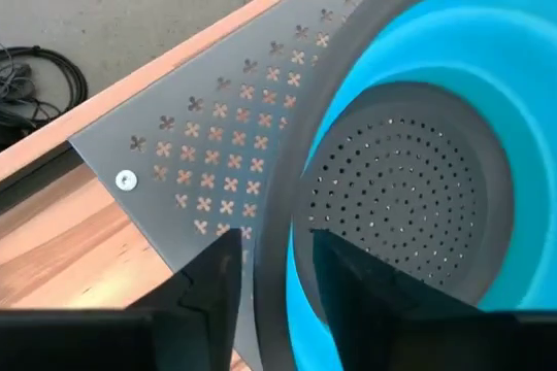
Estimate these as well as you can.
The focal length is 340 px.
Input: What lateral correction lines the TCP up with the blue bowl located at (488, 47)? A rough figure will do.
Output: 4 inches to the right
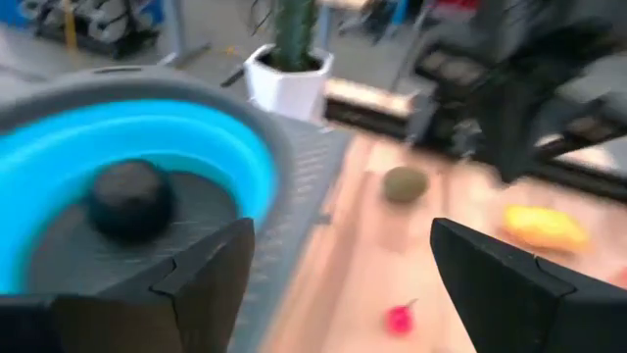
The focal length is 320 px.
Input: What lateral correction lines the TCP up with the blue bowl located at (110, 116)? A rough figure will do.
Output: 7 inches to the left
